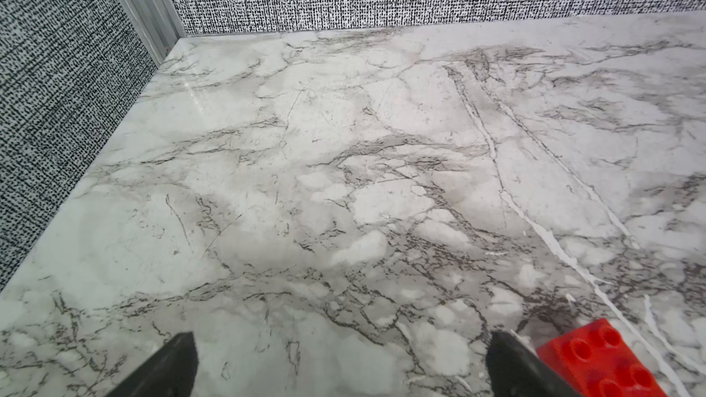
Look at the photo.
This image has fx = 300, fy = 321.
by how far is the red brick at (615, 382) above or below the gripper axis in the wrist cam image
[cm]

down 4.7

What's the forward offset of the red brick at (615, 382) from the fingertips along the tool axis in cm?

1.7

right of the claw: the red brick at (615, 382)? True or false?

true

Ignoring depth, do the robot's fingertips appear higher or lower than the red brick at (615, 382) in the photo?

higher

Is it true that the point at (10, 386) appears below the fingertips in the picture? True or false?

true

